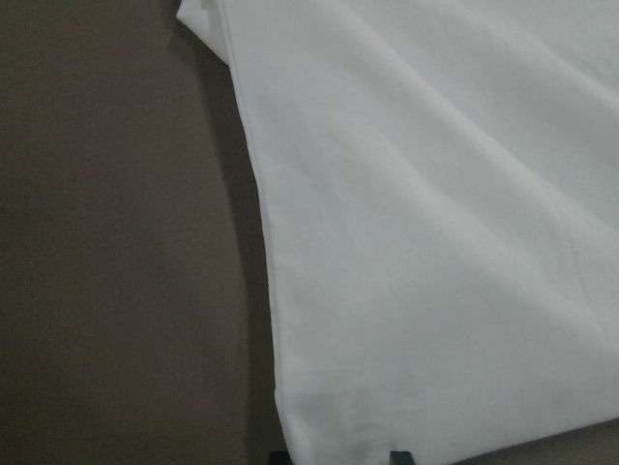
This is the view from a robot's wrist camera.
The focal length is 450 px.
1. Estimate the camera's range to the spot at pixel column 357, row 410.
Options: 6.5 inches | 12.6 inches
6.5 inches
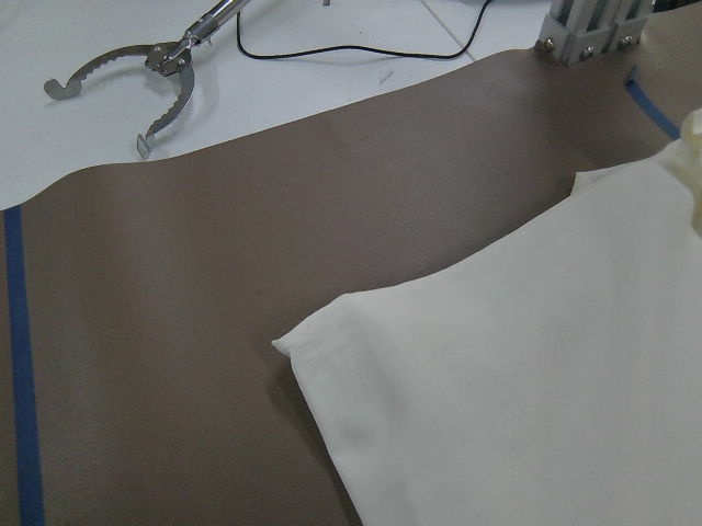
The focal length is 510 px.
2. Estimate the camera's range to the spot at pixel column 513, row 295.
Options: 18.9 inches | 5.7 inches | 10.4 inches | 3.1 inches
10.4 inches
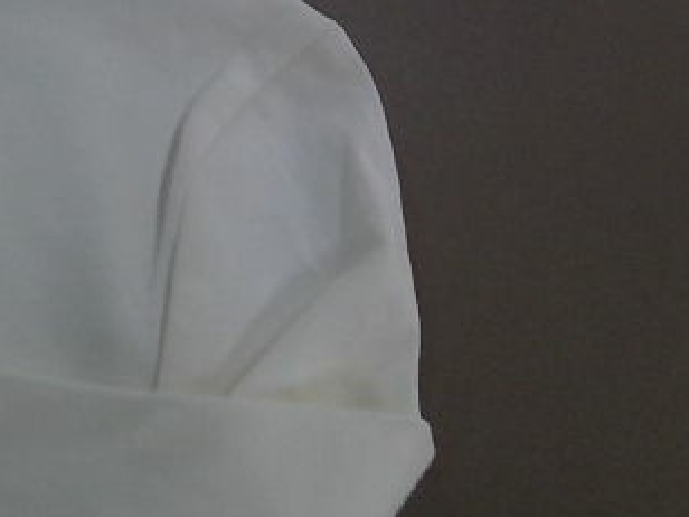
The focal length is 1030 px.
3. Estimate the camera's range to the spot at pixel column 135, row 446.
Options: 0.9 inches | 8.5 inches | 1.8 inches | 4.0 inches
8.5 inches
